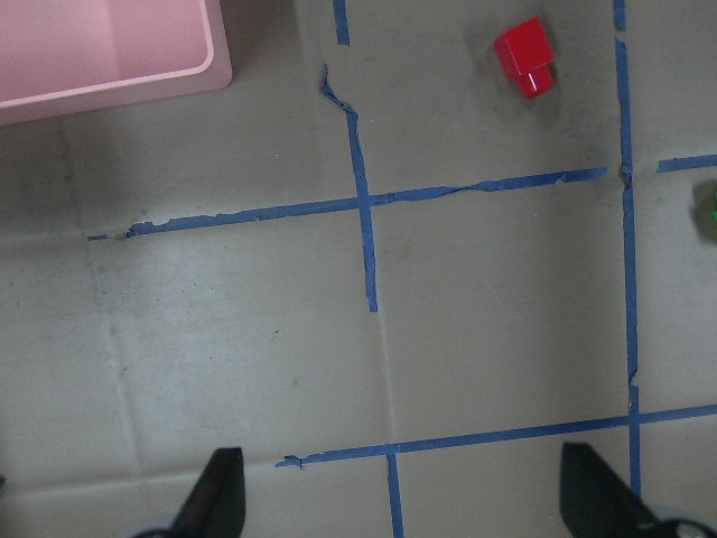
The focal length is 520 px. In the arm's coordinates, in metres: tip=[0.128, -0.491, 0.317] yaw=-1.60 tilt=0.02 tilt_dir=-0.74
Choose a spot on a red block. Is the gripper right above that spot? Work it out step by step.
Red block: pixel (523, 50)
Going straight down, the gripper lands at: (370, 298)
Error right in the picture ≈ 0.129 m
Error up in the picture ≈ 0.205 m
Picture right, in the arm's axes = (cos(yaw), sin(yaw)) = (cos(-1.60), sin(-1.60)) = (-0.029, -1.000)
Picture up, in the arm's axes = (-sin(yaw), cos(yaw)) = (1.000, -0.029)
Move = error right * picture right + error up * picture up = 0.129 * (-0.029, -1.000) + 0.205 * (1.000, -0.029) = (0.201, -0.135) m
Target = tip + move = (0.128, -0.491) + (0.201, -0.135) = (0.329, -0.626) m
Distance to move = sqrt(0.201^2 + (-0.135)^2) = 0.242 m
Lined up (within 0.02 m)? 0.242 >= 0.02, so no
